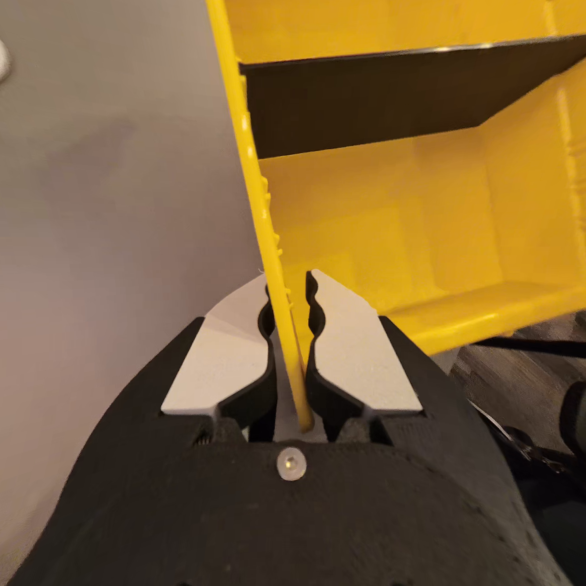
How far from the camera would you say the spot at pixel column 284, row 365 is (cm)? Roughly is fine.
21 centimeters.
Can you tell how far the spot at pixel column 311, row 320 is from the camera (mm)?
107 millimeters.
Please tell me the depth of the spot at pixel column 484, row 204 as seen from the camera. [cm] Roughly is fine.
20 centimeters.
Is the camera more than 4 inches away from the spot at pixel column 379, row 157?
Yes.
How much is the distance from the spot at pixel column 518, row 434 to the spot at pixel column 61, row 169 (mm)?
516 millimeters.
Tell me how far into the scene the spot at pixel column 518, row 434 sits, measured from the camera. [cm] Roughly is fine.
28 centimeters.
